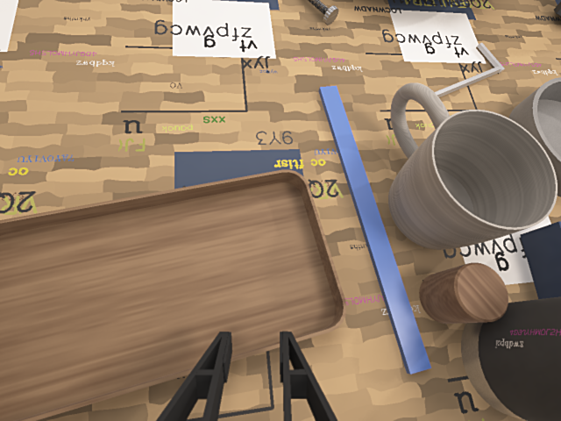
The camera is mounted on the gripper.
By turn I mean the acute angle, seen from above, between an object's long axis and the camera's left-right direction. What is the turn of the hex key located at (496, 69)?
28°

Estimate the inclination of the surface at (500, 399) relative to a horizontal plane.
89°

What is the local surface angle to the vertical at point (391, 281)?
90°

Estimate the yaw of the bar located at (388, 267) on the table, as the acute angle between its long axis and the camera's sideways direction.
77°

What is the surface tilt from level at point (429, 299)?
90°

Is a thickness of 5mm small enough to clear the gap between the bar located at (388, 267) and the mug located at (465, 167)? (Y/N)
Y

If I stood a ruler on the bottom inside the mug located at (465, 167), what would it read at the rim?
57mm

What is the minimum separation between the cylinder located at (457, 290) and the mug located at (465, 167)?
12mm

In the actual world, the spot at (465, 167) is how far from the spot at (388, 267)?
92mm

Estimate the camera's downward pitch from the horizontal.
68°

